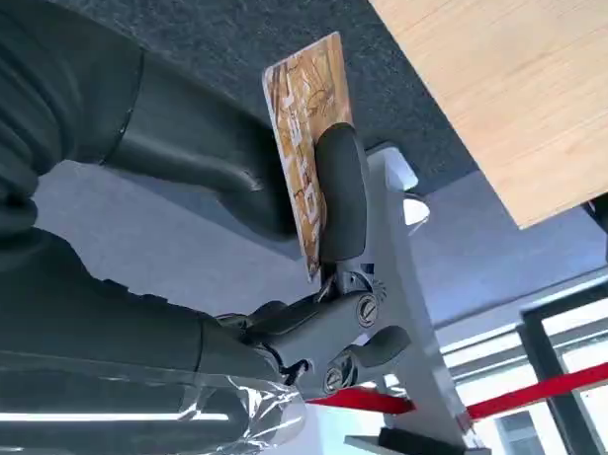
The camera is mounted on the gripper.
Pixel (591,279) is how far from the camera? 2.89 m
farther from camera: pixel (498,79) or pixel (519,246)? pixel (519,246)
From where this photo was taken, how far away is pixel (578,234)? 2.35 m
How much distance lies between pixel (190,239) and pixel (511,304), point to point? 2.46 m
